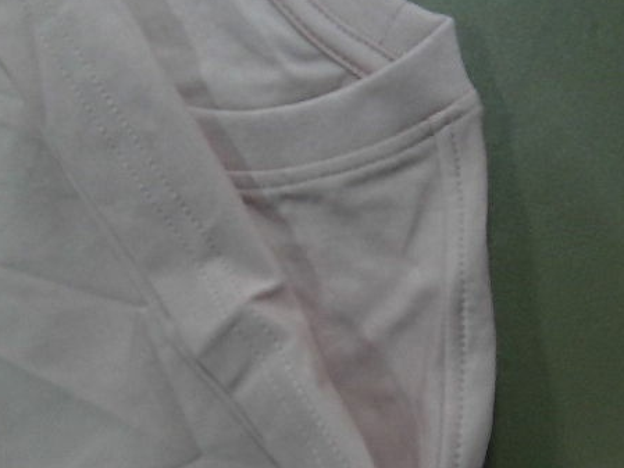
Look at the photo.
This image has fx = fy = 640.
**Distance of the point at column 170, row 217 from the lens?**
6.7 in.

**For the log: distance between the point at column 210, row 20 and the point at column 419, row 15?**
2.2 in.

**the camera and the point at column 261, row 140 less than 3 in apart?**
No.

